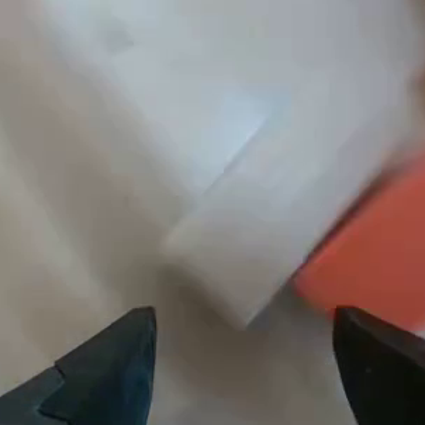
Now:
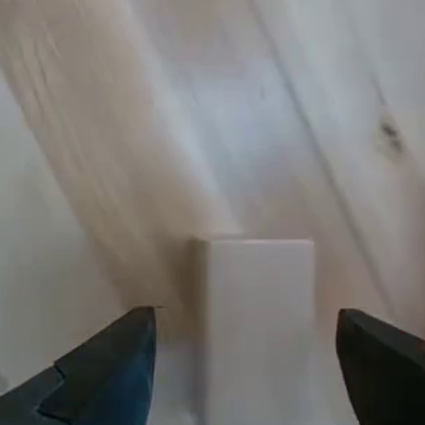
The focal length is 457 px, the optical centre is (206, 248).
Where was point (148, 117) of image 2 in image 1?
[51, 239]
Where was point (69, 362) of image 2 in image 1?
on the gripper
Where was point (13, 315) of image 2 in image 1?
out of view
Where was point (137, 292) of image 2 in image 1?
hidden
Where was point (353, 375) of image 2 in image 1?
on the gripper
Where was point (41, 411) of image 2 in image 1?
on the gripper
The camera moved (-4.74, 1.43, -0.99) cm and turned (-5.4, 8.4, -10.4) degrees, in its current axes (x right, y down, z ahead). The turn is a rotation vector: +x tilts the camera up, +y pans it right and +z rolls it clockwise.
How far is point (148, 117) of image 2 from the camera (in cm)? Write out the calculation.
In image 1: (51, 239)
Lens distortion: small
Corrected for the turn = (51, 239) rotated by (5.4, -8.4, 10.4) degrees = (-21, 158)
Parallax in x = -21 - 148 = -169 px
Pixels from centre = -21 - 206 = -227 px
Depth = (focal length * move right - pixels from centre * move ahead) / parallax = (457 * (-4.74) - (-227) * (-0.99)) / (-169) = (-2166.18 - 224.73) / (-169) = -2390.91 / (-169) = 14.1 cm
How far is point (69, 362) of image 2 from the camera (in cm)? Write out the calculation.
In image 1: it moves with the camera, so can't triangulate
Depth by eye ≈ 7.6 cm
